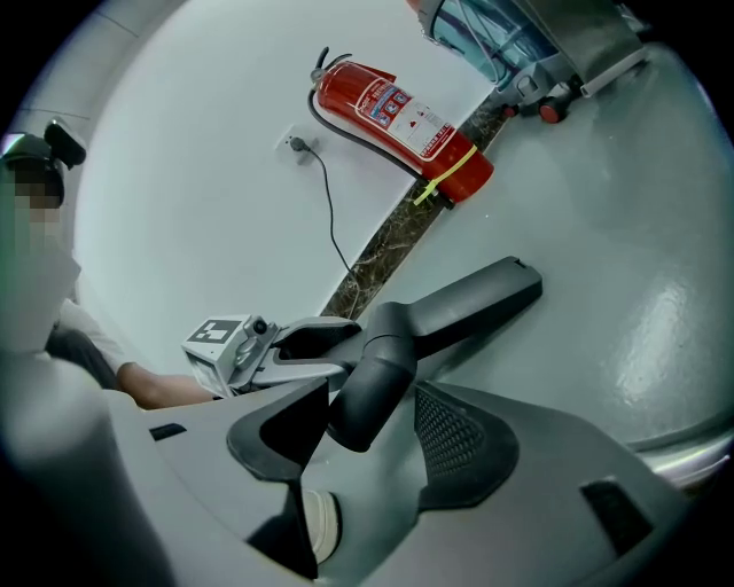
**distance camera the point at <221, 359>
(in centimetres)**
Approximately 13.5 centimetres.

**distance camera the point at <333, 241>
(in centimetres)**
Approximately 44.2 centimetres.

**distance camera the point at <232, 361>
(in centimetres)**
Approximately 15.0 centimetres.

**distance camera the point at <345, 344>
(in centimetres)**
Approximately 17.7 centimetres.

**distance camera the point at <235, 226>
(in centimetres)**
Approximately 41.4 centimetres.

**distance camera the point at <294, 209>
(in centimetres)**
Approximately 41.4 centimetres.

